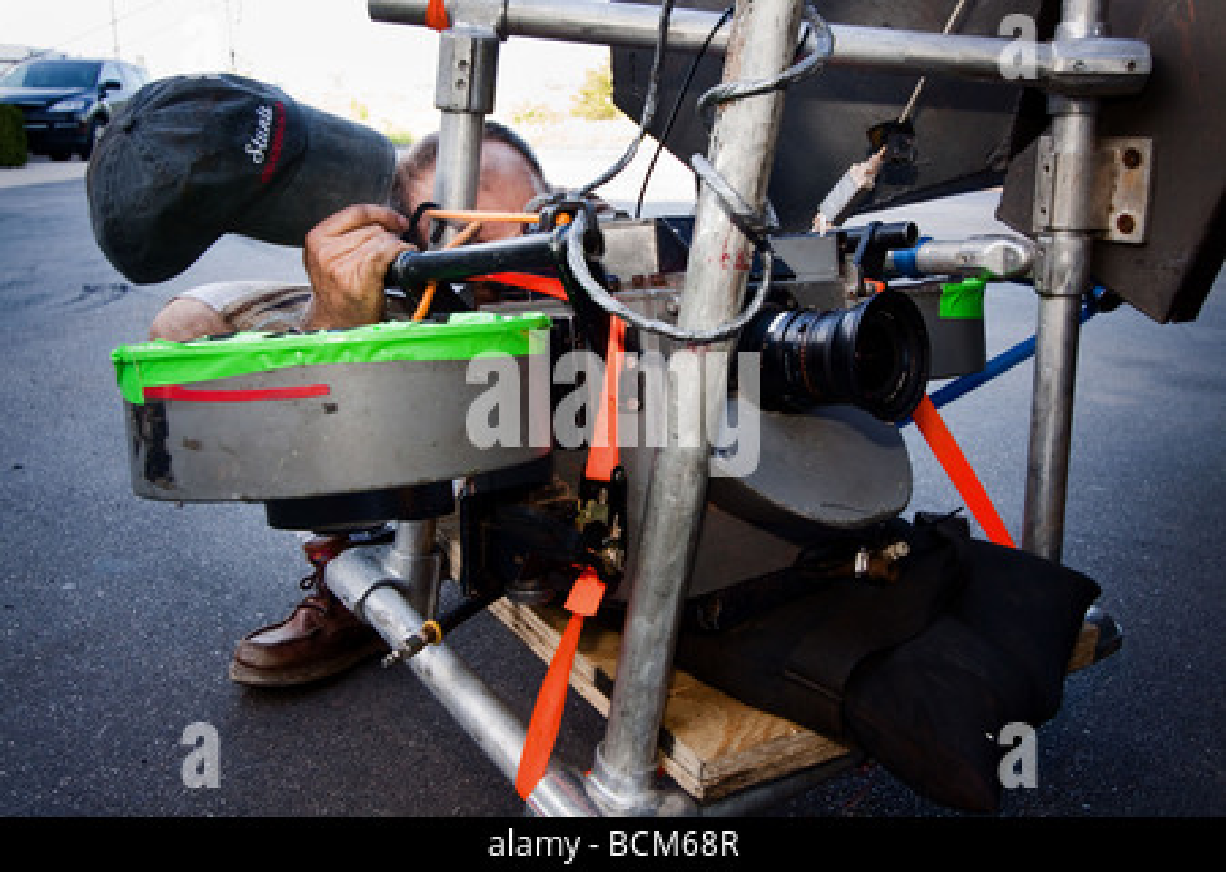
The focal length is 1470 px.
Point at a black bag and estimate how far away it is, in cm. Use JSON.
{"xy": [900, 655], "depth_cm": 119.9}
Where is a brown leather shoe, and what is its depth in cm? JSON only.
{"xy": [306, 639], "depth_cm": 171.6}
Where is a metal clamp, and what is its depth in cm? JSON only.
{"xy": [1107, 189], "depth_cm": 139.4}
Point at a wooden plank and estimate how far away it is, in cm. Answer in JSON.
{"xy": [690, 715], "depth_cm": 124.6}
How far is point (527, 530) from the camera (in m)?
1.221
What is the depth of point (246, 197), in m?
1.684
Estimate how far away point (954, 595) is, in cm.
129.6
